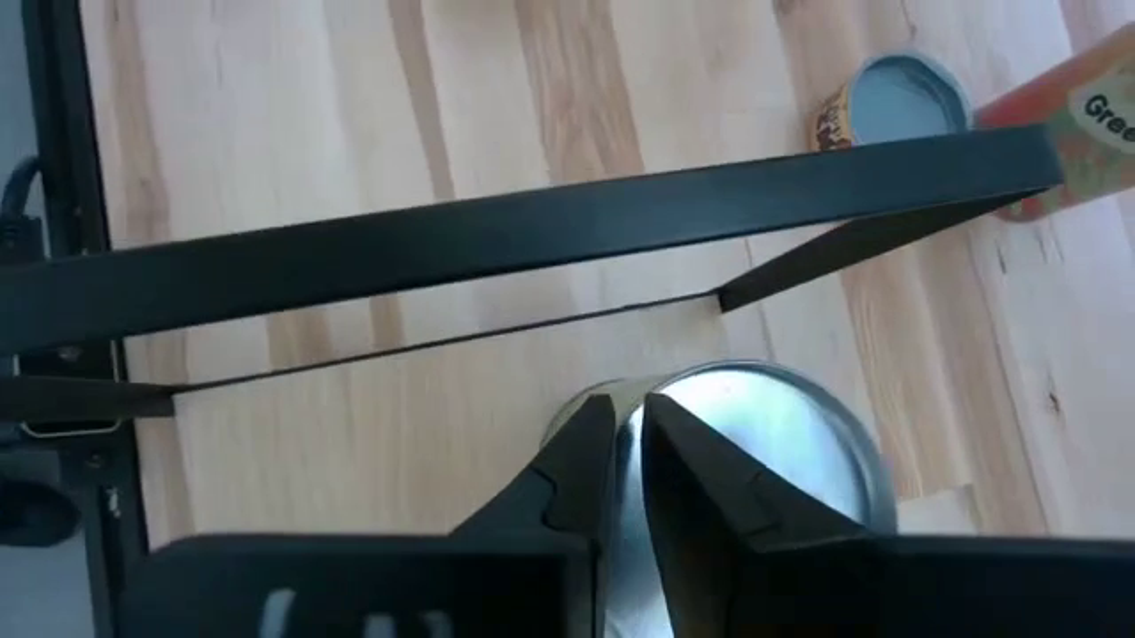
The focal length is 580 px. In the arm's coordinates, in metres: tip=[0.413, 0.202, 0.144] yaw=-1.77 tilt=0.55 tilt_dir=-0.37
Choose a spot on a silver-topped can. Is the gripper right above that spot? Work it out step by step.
Silver-topped can: pixel (779, 412)
Spot straight below the gripper: (567, 423)
Offset right in the picture ~ 0.034 m
Offset up in the picture ~ 0.002 m
Picture right, in the arm's axes = (cos(yaw), sin(yaw)) = (cos(-1.77), sin(-1.77)) = (-0.198, -0.980)
Picture up, in the arm's axes = (-sin(yaw), cos(yaw)) = (0.980, -0.198)
Move = offset right * picture right + offset up * picture up = 0.034 * (-0.198, -0.980) + 0.002 * (0.980, -0.198) = (-0.005, -0.034) m
Goal = tip + move = (0.413, 0.202) + (-0.005, -0.034) = (0.408, 0.168) m
Length of the move = sqrt((-0.005)**2 + (-0.034)**2) = 0.034 m
Lined up (within 0.02 m)? 0.034 >= 0.02, so no
